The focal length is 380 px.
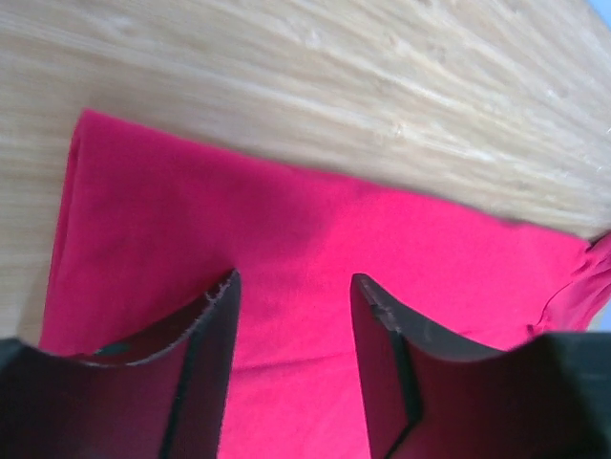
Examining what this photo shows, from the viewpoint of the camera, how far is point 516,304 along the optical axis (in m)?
0.328

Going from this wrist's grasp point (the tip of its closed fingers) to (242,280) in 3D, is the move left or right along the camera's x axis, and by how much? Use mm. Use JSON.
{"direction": "left", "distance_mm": 23}

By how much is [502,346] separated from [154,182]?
0.343m

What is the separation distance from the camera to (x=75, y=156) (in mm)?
106

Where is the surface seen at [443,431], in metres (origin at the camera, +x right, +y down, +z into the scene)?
(0.023, 0.033, 0.062)

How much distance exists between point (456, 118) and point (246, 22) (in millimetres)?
128

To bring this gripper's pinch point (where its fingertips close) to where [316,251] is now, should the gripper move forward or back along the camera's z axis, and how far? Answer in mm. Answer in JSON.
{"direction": "forward", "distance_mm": 21}

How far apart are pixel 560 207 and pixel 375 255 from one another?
9.09 inches

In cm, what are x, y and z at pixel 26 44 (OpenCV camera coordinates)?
(-7.0, -4.7, 9.3)

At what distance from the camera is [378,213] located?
185mm

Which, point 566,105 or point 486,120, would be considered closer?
point 486,120

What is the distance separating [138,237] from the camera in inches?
4.90

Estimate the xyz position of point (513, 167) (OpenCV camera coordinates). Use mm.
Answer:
(141, -43, 254)

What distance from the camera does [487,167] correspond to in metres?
0.235

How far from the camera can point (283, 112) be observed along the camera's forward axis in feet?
0.460

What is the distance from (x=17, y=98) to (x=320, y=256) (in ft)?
0.397

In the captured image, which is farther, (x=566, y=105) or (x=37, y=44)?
(x=566, y=105)

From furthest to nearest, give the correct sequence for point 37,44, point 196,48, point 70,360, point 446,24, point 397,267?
1. point 397,267
2. point 446,24
3. point 196,48
4. point 37,44
5. point 70,360

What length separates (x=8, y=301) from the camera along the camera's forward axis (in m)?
0.110

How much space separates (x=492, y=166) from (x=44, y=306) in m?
0.244

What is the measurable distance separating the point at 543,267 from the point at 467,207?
0.510 ft

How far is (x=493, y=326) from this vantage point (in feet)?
1.040

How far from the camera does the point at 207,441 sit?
95 millimetres

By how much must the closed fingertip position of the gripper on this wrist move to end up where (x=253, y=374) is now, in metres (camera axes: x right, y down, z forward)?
(-0.022, 0.050, 0.029)

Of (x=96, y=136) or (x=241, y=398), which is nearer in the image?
(x=96, y=136)

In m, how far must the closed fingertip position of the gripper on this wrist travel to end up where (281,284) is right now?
0.020

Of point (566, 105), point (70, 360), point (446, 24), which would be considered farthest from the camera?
point (566, 105)
